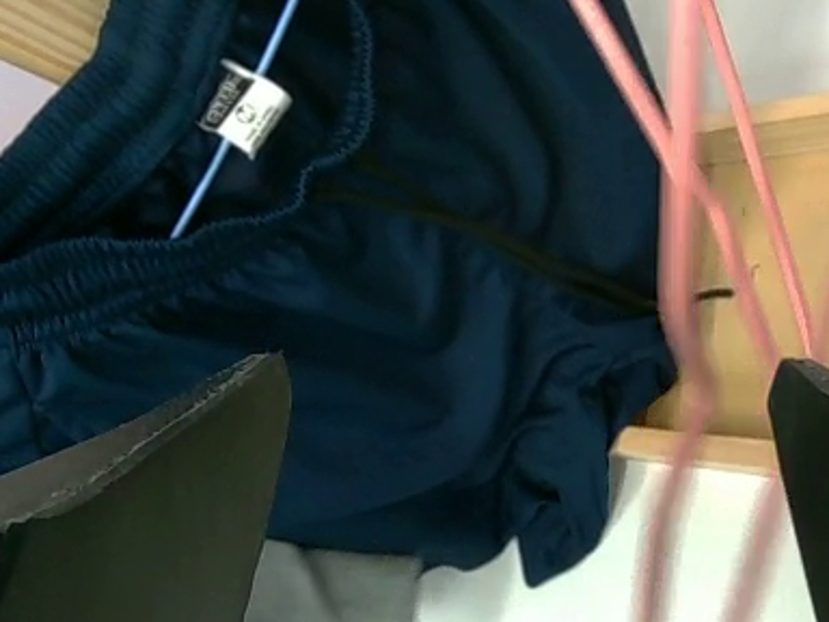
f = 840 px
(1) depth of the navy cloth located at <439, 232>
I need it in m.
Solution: About 0.404 m.
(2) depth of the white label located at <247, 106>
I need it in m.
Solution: About 0.337 m.
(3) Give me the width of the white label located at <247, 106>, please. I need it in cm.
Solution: About 2.7 cm.
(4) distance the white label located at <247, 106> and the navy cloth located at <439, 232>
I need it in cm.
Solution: About 10.7 cm.
